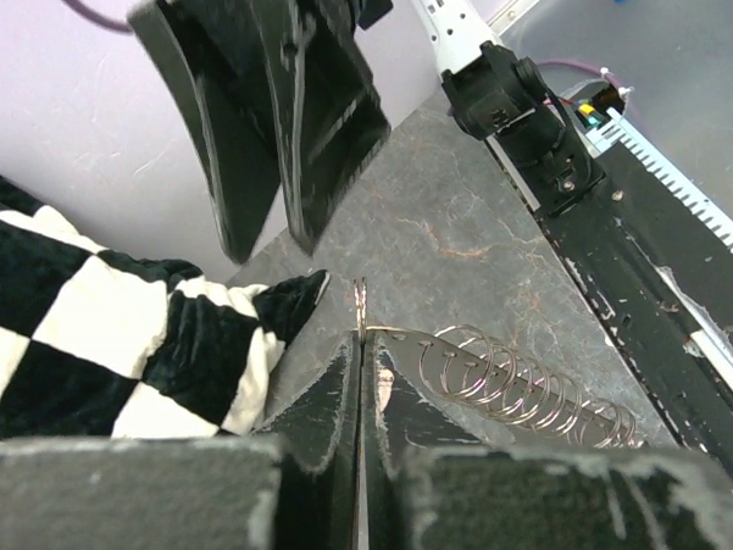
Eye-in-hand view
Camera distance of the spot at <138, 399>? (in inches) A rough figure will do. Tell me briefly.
The camera sees the spot at <138, 399> at a depth of 26 in.
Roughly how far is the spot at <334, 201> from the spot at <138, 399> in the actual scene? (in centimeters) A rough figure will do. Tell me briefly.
From the spot at <334, 201> to the spot at <138, 399> it is 54 cm.
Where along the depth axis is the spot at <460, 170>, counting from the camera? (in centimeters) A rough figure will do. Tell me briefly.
The range from the camera to the spot at <460, 170> is 70 cm.
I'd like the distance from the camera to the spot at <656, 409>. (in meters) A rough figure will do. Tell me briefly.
In camera coordinates, the spot at <656, 409> has a depth of 0.40 m.
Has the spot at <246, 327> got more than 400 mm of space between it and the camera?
yes
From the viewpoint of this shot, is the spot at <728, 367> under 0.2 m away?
no
